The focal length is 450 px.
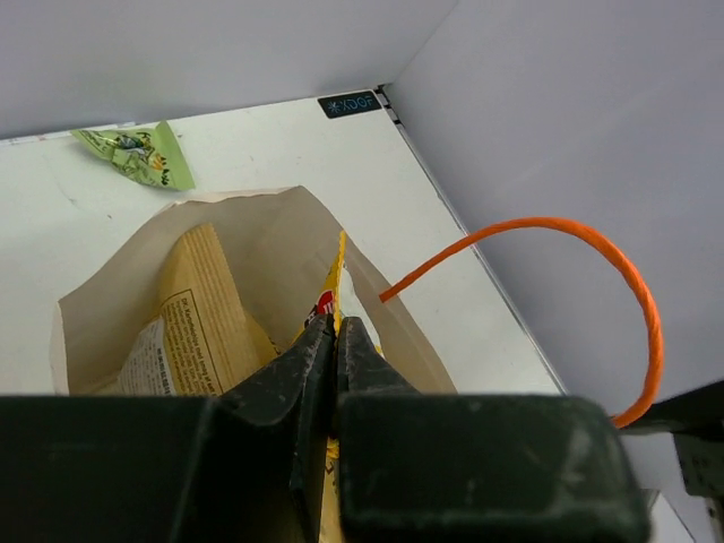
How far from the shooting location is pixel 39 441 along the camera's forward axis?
3.2cm

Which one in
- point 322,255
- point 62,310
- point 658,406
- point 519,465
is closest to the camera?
point 519,465

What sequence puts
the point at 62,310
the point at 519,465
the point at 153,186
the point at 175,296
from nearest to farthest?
the point at 519,465, the point at 62,310, the point at 175,296, the point at 153,186

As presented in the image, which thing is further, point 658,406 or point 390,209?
point 390,209

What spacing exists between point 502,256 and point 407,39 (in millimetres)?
343

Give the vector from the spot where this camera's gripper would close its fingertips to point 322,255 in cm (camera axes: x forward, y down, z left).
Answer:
(7.4, -2.7, 1.0)

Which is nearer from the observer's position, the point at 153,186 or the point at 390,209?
the point at 153,186

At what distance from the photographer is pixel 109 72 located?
1.290 feet

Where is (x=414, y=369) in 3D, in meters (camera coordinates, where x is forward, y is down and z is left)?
(0.211, 0.044, -0.029)

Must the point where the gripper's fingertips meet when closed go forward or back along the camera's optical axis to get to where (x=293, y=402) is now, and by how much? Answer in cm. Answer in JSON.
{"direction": "back", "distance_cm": 7.3}

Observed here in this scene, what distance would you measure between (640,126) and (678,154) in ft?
0.16

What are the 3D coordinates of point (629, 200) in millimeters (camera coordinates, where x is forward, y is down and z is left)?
(532, -91, -334)

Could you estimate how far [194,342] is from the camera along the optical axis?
7.30 inches

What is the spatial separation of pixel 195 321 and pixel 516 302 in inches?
23.68

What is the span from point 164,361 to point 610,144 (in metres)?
0.55

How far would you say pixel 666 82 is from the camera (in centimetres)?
46.6

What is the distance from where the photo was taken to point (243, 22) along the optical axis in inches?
16.64

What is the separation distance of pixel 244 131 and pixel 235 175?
6.6cm

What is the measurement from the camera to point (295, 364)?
3.87 inches

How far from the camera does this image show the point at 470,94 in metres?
0.62

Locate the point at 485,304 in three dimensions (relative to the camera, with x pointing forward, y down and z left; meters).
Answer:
(0.624, 0.041, -0.186)

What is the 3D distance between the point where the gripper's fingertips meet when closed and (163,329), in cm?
8.8

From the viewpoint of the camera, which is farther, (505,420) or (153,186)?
(153,186)

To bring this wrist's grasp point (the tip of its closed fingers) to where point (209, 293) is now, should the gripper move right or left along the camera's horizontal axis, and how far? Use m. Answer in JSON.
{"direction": "left", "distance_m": 0.056}

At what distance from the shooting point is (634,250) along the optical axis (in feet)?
1.80

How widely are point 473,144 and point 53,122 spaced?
1.696 ft

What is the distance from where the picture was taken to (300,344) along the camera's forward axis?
0.370ft
